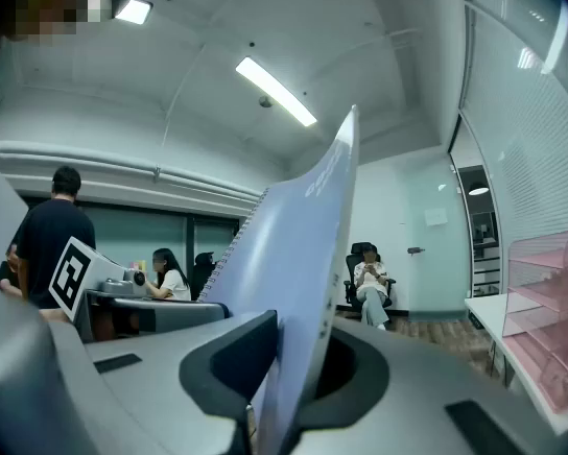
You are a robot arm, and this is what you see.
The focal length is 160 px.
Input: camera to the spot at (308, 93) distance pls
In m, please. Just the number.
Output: 1.94
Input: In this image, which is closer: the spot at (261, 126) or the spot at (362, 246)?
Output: spot at (362, 246)
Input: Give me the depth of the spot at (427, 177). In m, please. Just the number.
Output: 1.68
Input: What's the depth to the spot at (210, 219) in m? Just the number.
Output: 2.48
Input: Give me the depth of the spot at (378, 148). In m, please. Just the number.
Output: 2.23
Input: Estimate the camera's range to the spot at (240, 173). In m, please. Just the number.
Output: 2.68
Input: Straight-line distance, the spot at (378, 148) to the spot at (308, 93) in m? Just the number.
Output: 1.41
